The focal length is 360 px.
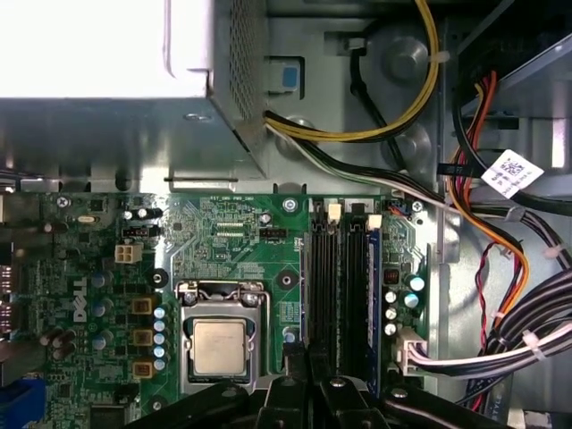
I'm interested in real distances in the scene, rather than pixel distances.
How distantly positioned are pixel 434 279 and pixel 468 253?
2.6 centimetres

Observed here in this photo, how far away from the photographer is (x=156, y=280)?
204mm

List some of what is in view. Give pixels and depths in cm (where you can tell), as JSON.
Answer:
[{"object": "thin blue circuit-board stick", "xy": [374, 299], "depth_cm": 18.8}, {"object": "cables", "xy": [500, 343]}, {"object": "green motherboard", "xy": [224, 232], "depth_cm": 20.4}]

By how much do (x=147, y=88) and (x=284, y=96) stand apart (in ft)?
0.527

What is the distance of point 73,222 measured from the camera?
0.678ft

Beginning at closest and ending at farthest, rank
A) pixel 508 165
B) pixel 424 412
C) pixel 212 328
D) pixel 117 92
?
pixel 117 92, pixel 424 412, pixel 508 165, pixel 212 328

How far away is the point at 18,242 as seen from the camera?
18.6 centimetres

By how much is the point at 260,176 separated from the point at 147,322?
106mm

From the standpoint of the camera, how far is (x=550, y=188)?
4.85 inches

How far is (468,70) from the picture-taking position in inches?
6.45

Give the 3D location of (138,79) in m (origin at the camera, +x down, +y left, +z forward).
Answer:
(-0.024, 0.026, 0.062)

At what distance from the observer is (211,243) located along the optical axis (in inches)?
8.04

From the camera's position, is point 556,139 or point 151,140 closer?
point 151,140

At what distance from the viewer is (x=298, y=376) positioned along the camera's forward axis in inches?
4.46

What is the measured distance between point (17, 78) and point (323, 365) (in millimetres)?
116

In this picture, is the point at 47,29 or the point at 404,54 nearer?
the point at 47,29

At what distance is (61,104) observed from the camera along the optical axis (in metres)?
0.067

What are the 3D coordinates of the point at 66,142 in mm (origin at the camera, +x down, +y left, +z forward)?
(-23, 65, 105)
